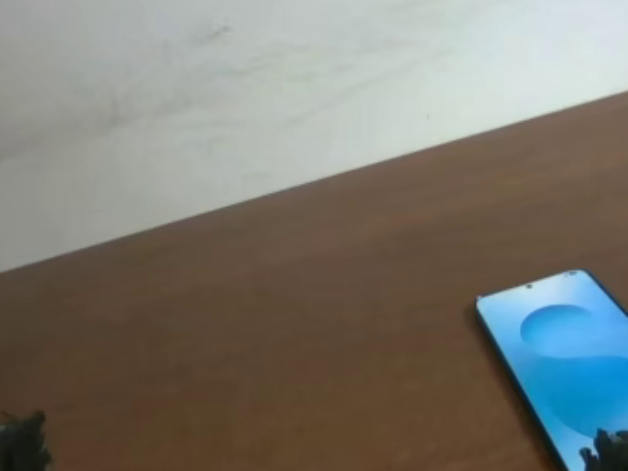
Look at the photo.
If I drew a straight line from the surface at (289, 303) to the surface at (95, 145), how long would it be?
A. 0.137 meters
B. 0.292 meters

B

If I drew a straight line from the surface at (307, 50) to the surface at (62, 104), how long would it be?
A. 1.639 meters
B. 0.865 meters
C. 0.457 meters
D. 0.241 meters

D

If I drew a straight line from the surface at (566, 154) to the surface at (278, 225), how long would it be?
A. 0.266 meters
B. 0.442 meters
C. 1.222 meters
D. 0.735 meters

A

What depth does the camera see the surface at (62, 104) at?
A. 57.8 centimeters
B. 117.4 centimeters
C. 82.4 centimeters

A

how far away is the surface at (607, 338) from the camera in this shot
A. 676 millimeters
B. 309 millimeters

B

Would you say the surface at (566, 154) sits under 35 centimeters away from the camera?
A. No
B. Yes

A

